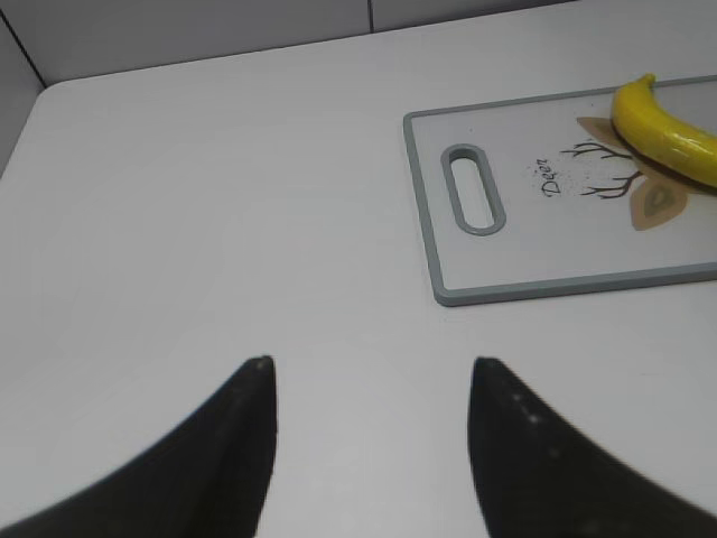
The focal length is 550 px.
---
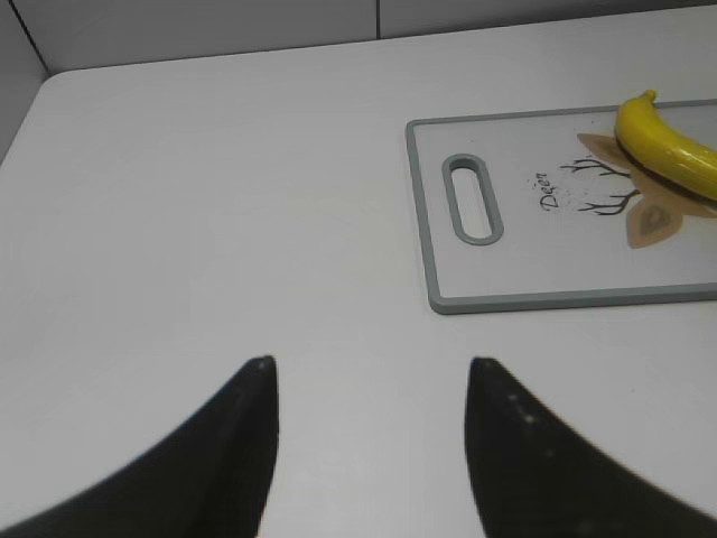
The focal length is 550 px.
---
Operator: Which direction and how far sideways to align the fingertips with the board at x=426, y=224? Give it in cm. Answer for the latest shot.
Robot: 4.9 to the right
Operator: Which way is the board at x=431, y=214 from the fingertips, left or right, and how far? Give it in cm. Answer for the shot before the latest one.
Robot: 5.4 to the right
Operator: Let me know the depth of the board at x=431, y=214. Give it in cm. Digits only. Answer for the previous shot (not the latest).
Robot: 45.0
